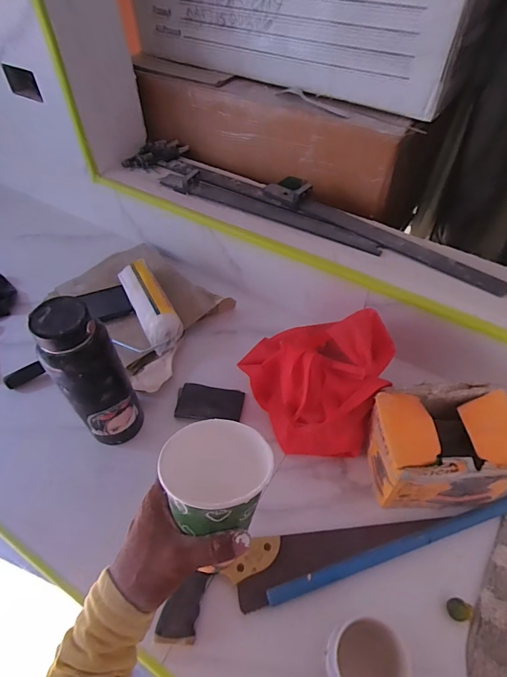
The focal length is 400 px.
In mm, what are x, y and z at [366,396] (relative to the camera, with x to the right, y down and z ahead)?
(162, 84, 581)

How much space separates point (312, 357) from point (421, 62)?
1.841 feet

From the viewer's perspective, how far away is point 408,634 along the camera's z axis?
51.8 centimetres

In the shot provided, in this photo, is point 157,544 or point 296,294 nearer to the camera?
point 157,544

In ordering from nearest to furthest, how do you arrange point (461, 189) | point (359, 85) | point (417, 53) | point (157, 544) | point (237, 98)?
point (157, 544)
point (417, 53)
point (359, 85)
point (237, 98)
point (461, 189)

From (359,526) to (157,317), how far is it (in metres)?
0.500

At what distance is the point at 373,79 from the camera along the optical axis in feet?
2.490

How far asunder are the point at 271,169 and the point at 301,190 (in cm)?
14.0

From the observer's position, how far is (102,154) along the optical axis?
964mm

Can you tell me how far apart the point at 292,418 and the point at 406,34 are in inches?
26.37

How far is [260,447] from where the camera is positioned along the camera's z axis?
34.4cm

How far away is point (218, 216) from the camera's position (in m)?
0.865

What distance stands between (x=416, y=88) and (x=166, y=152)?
23.24 inches

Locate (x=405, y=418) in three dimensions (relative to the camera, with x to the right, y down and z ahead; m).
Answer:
(0.209, 0.110, 0.554)

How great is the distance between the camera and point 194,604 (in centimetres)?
52.2

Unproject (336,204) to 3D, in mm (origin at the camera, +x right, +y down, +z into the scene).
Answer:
(187, -300, 904)

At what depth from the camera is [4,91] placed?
1218 millimetres

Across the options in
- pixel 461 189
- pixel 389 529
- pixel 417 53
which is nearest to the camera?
pixel 389 529

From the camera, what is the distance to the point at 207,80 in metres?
0.937

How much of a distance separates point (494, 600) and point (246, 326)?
59.4 cm

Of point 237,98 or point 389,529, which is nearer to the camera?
point 389,529

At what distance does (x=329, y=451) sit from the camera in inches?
25.22
